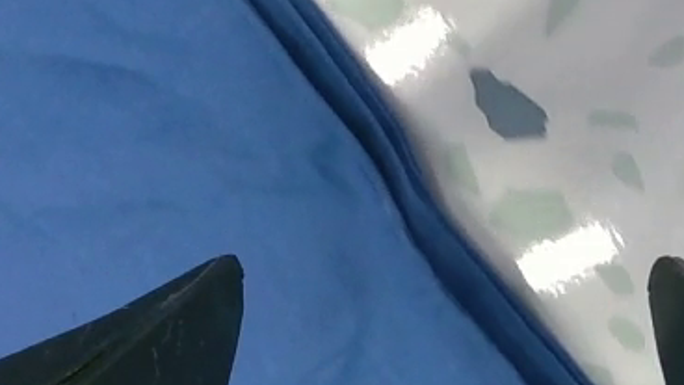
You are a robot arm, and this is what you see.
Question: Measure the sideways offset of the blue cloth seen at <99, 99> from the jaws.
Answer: Left by 9.8 cm

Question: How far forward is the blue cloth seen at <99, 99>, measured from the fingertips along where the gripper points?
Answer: 6.9 cm

